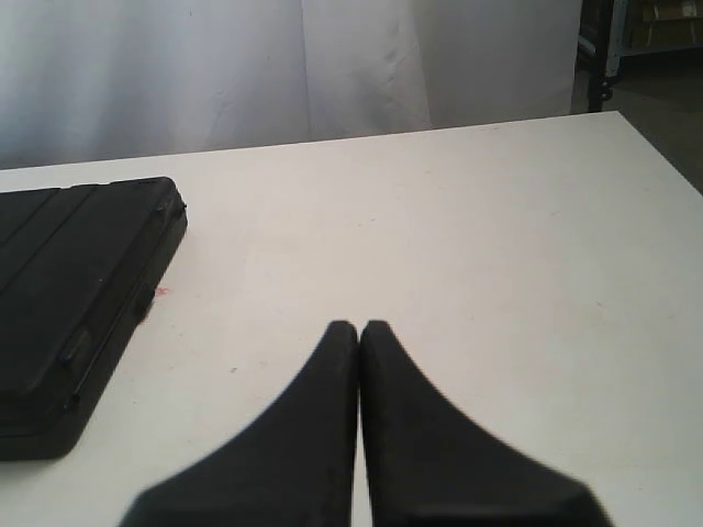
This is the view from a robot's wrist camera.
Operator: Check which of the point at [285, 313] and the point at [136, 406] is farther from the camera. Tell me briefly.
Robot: The point at [285, 313].
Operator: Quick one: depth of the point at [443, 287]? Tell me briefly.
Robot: Maybe 41.9 cm.
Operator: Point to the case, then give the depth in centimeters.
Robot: [71, 296], 36.7 cm
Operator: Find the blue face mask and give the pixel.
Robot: I'd need a view that shows the blue face mask, and this one doesn't.
